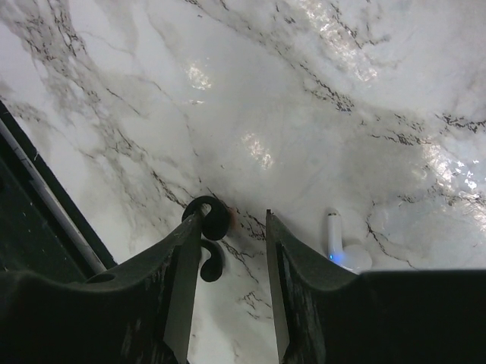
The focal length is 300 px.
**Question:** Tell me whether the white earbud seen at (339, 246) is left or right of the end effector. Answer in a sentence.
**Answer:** Relative to my fingers, the white earbud seen at (339, 246) is on my right.

